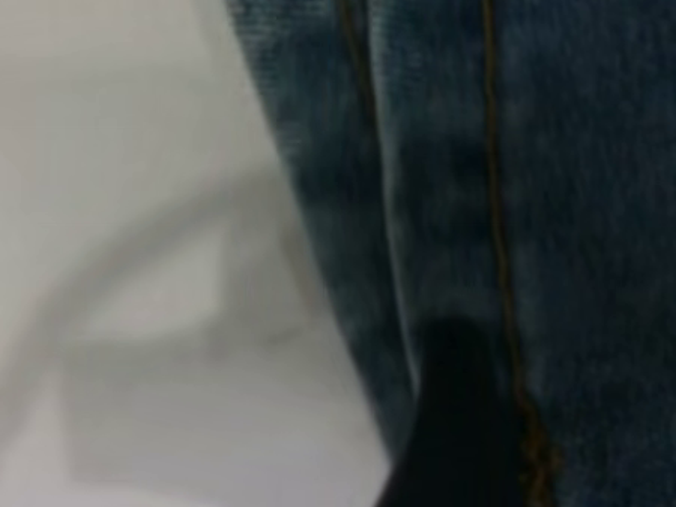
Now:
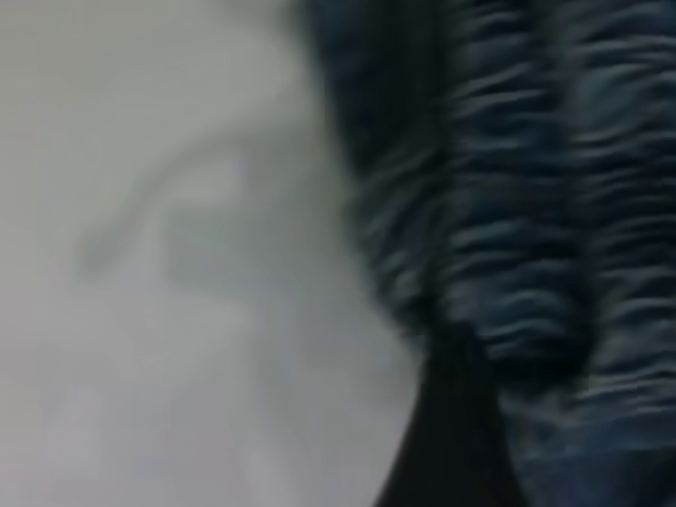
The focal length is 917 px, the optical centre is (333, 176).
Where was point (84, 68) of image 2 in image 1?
out of view
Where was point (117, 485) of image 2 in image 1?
out of view
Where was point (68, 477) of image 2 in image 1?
out of view
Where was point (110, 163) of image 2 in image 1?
out of view
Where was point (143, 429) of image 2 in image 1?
out of view
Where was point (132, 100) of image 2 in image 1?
out of view
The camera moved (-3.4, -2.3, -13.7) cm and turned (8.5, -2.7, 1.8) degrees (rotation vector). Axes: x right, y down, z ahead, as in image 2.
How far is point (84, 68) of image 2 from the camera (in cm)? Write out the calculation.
Same point in image 1: out of view, so can't triangulate
Depth ~ 28.1 cm
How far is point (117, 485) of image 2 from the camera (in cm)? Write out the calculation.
Same point in image 1: out of view, so can't triangulate
Depth ~ 28.5 cm
